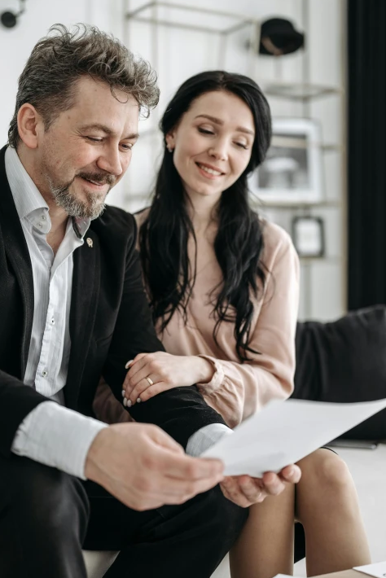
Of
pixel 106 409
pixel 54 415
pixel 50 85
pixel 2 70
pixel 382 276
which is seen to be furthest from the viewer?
pixel 382 276

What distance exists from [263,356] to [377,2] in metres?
2.87

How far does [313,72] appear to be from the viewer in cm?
438

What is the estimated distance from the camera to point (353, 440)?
7.77 feet

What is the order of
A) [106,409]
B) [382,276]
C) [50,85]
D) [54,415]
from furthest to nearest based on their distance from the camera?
[382,276], [106,409], [50,85], [54,415]

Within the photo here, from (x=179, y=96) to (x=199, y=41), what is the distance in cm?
213

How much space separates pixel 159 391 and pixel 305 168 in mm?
2876

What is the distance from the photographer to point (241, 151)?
1.99 meters

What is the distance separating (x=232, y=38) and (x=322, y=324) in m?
2.14

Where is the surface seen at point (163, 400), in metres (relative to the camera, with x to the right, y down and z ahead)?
(-0.06, 0.21, 1.50)

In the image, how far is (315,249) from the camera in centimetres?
427

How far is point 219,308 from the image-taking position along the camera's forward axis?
1.90m

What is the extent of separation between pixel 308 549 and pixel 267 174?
9.45 ft

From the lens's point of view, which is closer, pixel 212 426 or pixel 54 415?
pixel 54 415

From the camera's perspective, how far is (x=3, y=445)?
1.08 m

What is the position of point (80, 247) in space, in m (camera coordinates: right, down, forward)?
(-0.22, -0.08, 1.53)

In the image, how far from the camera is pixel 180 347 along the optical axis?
73.8 inches

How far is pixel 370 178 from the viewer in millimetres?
4151

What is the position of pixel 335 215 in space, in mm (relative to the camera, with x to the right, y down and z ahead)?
(801, -415, 4455)

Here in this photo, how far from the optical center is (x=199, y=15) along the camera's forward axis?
3.98 metres

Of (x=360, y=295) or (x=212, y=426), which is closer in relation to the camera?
(x=212, y=426)

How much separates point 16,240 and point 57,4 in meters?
2.53

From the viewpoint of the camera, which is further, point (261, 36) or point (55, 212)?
point (261, 36)
